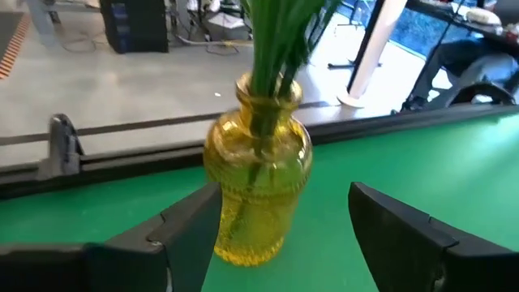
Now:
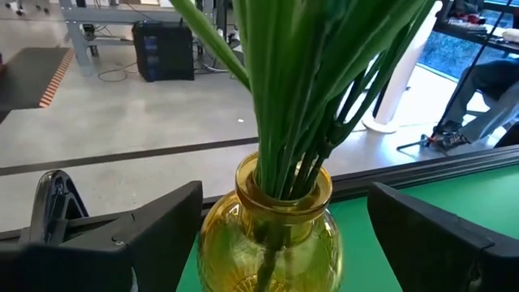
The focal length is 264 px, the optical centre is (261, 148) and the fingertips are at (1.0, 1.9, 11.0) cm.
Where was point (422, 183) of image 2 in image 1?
[388, 133]
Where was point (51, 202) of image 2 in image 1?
[62, 138]
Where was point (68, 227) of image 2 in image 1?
[80, 160]
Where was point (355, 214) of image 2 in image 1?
[327, 156]
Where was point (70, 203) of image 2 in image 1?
[76, 143]
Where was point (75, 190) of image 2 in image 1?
[76, 136]
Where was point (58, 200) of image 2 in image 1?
[66, 139]
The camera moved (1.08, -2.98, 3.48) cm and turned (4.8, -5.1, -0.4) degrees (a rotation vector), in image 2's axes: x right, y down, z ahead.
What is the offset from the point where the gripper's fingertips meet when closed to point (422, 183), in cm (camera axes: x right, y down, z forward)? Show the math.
Match in image 1: (388, 133)
Lens distortion: small
Corrected for the turn = (388, 133) rotated by (-4.8, 5.1, 0.4) degrees = (418, 156)
Disparity in y = 156 - 183 = -27 px
Pixels from centre = 156 - 148 = 8 px
Depth = (focal length * move down - pixels from centre * move ahead) / disparity = (264 * (-2.98) - 8 * 3.48) / (-27) = (-786.72 - 27.84) / (-27) = -814.56 / (-27) = 30.2 cm
Right of the camera ≈ 18.6 cm
Down from the camera ≈ 4.0 cm
Offset = (right, down, depth) - fingertips = (18.6, 4.0, 30.2) - (1.0, 1.9, 11.0) = (17.6, 2.1, 19.2) cm
Would the fingertips close on that exact spot? no
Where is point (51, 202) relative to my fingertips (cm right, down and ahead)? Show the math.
Match in image 1: (62, 138)
Lens distortion: small
Corrected for the turn = (62, 138) rotated by (-4.8, 5.1, 0.4) degrees = (97, 159)
Disparity in x = 97 - 51 = 46 px
Pixels from centre = 97 - 261 = -164 px
Depth = (focal length * move right - pixels from centre * move ahead) / disparity = (264 * 1.08 - (-164) * 3.48) / 46 = (285.12 - (-570.72)) / 46 = 855.84 / 46 = 18.6 cm
Right of the camera ≈ -15.1 cm
Down from the camera ≈ 3.8 cm
Offset = (right, down, depth) - fingertips = (-15.1, 3.8, 18.6) - (1.0, 1.9, 11.0) = (-16.1, 1.9, 7.6) cm
Would the fingertips close on that exact spot? no
